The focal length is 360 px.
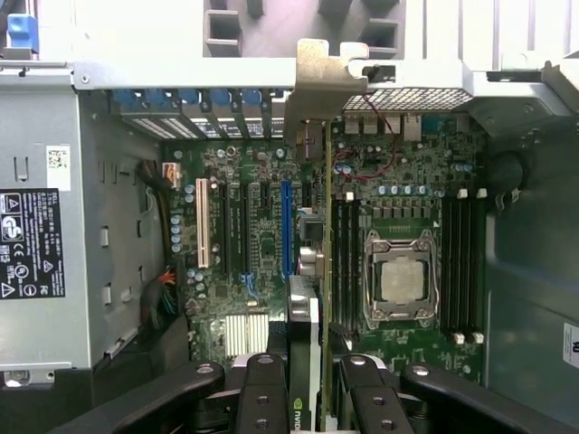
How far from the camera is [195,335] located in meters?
0.359

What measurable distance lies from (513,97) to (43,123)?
287 mm

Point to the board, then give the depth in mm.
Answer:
(244, 208), 355 mm

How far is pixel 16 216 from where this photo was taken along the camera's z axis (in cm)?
20.2

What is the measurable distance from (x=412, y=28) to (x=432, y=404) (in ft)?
1.279

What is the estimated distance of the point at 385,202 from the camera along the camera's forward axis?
36.0 centimetres

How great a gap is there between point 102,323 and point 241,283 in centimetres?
15.0

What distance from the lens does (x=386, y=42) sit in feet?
1.118

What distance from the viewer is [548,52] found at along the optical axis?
383 millimetres

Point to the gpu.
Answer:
(306, 316)

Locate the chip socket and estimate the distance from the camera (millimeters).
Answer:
[400, 276], 359 millimeters

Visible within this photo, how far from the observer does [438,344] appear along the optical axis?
0.372 metres

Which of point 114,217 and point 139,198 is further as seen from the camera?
point 139,198

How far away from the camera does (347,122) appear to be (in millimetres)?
337

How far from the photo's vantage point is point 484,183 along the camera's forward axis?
0.362 meters

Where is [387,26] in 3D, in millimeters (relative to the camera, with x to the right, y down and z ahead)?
(93, -183, 331)

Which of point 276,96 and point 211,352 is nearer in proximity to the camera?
point 276,96

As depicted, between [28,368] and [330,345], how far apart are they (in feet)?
0.633

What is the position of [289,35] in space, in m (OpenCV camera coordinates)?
(0.001, -0.191, 0.364)
